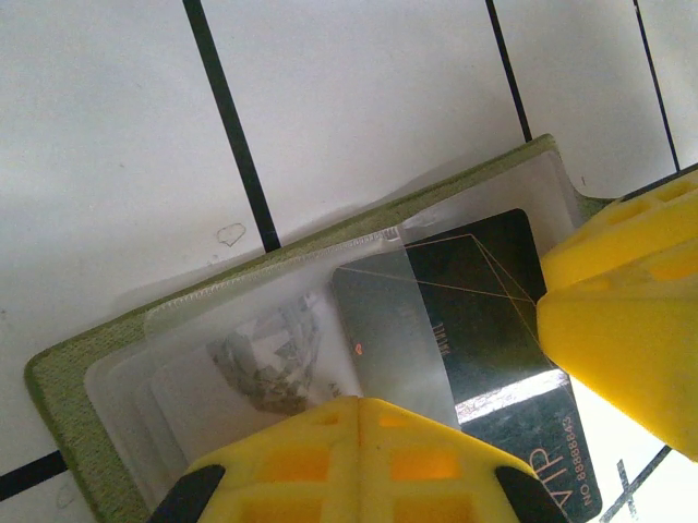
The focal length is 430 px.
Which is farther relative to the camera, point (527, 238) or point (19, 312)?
point (527, 238)

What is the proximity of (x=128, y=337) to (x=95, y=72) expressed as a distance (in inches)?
2.05

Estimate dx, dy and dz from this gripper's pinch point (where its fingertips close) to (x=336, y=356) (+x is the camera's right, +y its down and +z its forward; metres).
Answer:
(-0.004, -0.014, 0.001)

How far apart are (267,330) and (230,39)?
66 mm

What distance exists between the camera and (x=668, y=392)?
76mm

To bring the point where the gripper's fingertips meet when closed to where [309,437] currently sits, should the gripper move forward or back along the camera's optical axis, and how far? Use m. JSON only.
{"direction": "back", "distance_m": 0.021}

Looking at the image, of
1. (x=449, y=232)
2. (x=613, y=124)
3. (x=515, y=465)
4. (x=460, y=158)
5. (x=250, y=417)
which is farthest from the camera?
(x=613, y=124)

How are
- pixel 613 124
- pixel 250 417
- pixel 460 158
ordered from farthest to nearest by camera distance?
pixel 613 124
pixel 460 158
pixel 250 417

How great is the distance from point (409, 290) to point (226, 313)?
0.04 m

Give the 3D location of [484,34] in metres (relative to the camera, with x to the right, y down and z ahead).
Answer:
(0.045, -0.075, 0.140)

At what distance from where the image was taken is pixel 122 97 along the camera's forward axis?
0.09m

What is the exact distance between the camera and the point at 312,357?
0.09 m

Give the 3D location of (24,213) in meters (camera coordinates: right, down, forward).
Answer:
(-0.057, -0.009, 0.076)

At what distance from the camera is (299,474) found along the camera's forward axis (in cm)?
7.2

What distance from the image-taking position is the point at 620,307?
81 mm

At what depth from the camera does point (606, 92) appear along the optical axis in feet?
0.57

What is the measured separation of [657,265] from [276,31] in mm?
99

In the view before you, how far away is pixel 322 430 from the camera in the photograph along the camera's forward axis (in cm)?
7.5

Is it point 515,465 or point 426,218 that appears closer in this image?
point 515,465

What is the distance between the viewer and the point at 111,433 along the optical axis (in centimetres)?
7.9

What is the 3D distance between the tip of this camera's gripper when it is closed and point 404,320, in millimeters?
25

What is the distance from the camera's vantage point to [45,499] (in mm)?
74

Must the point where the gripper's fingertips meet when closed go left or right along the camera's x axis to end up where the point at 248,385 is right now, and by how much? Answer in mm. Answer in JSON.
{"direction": "left", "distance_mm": 22}

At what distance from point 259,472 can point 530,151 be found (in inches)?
4.97

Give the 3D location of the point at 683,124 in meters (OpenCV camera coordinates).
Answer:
(0.160, -0.066, 0.204)

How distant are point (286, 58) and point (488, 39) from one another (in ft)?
0.25
